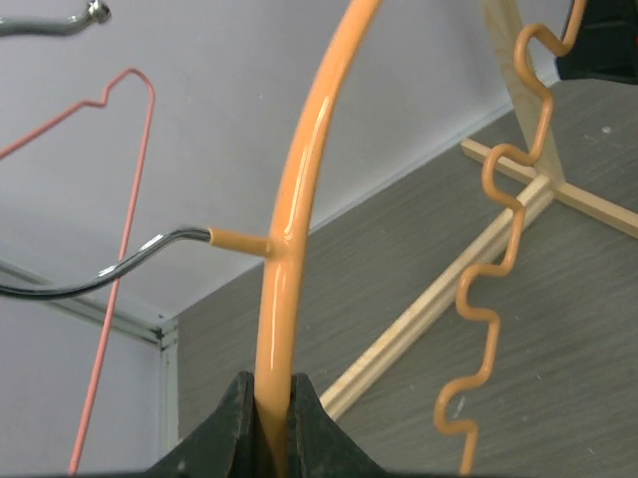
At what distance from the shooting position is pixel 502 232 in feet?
1.52

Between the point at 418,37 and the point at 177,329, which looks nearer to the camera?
the point at 418,37

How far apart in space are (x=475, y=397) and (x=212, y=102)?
42.0cm

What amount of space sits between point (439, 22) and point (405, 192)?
0.655 ft

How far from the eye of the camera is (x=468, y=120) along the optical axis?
560mm

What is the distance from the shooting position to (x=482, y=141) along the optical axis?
53.8 cm

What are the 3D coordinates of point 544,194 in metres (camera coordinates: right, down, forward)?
(0.231, -0.045, 0.463)

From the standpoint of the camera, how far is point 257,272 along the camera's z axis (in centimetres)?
66.6

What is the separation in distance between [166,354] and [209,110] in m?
0.44

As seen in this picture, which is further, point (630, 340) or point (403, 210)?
point (403, 210)

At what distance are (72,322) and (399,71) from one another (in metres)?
0.58

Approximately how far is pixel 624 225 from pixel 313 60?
34.2cm

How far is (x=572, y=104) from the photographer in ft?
1.63

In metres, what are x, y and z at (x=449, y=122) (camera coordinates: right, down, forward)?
(0.164, -0.148, 0.565)

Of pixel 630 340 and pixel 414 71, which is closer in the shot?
pixel 630 340

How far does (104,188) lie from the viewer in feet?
1.72

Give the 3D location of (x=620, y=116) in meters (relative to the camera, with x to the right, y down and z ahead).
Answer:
(0.307, -0.126, 0.466)

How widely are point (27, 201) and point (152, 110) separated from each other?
0.22m

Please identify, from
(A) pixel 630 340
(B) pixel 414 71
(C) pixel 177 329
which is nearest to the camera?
(A) pixel 630 340

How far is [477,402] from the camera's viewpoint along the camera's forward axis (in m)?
0.44

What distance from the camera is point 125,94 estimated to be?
1.461 feet

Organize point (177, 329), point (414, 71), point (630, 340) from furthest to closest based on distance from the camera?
point (177, 329), point (414, 71), point (630, 340)

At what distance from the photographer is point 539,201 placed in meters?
0.46
